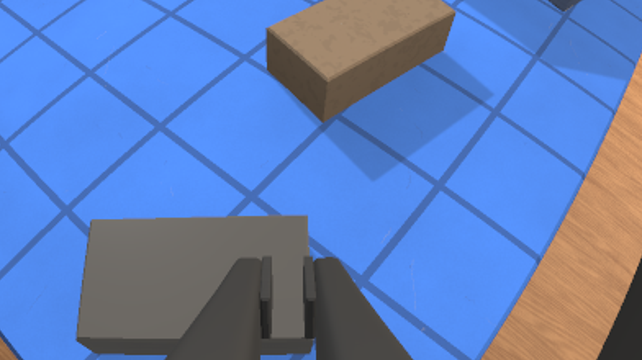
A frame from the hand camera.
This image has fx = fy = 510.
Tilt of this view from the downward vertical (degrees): 32
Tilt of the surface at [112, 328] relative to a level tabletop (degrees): 0
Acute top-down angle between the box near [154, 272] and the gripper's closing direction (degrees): 1
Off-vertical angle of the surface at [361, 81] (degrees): 0
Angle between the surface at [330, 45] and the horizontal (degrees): 0
